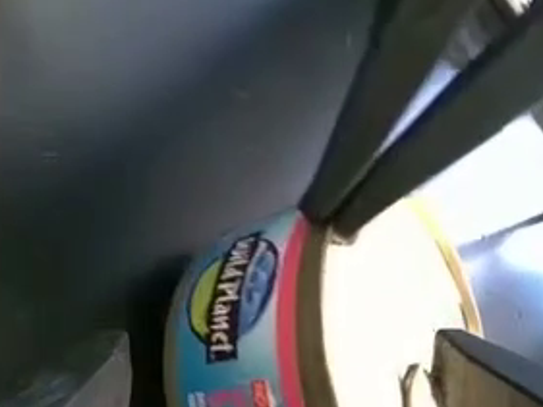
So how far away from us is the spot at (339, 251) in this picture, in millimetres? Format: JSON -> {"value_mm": 122}
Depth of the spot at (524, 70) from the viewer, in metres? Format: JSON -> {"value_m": 0.113}
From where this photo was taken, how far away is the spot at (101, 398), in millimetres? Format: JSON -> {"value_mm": 83}
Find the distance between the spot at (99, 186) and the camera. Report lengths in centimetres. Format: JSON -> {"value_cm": 14.9}
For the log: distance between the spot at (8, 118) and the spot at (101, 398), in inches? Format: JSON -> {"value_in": 3.1}
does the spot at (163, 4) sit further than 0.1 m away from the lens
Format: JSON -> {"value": true}
